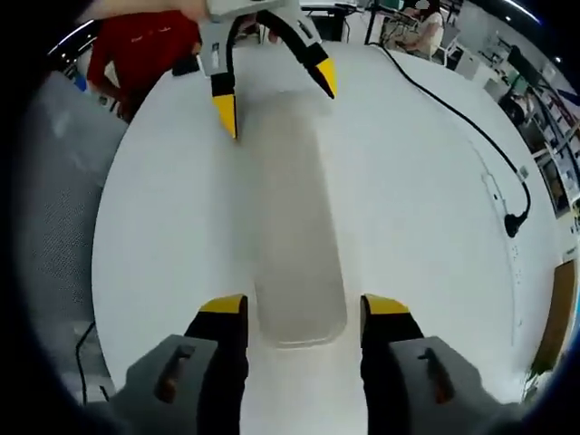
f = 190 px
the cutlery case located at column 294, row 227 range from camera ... 15.6 centimetres
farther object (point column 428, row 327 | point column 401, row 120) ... Point column 401, row 120
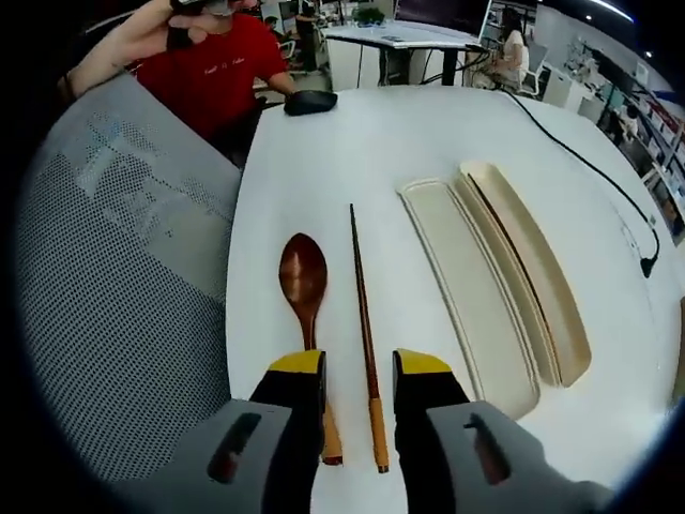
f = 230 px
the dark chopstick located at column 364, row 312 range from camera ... 16.6 centimetres
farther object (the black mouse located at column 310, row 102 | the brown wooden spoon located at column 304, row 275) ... The black mouse
